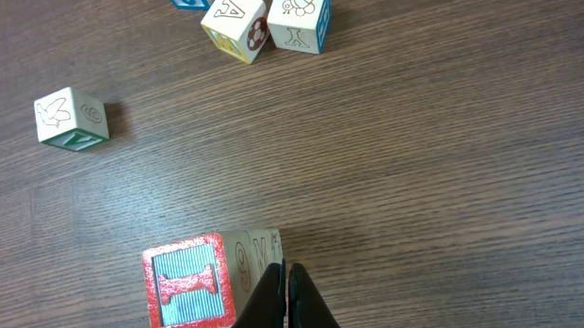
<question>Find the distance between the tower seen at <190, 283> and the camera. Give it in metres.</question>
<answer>0.099 m</answer>
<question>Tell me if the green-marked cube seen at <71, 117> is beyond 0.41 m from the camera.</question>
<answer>no</answer>
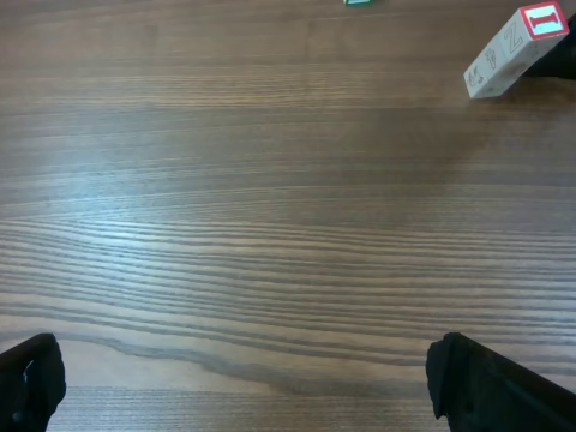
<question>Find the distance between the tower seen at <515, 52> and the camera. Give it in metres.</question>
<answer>0.324 m</answer>
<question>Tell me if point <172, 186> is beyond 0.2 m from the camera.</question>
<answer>yes</answer>
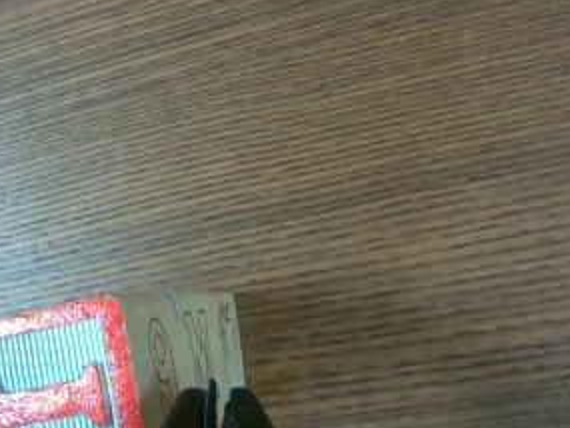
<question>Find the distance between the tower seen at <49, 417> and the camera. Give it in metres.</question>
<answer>0.097 m</answer>
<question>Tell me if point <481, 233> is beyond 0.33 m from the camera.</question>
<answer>no</answer>
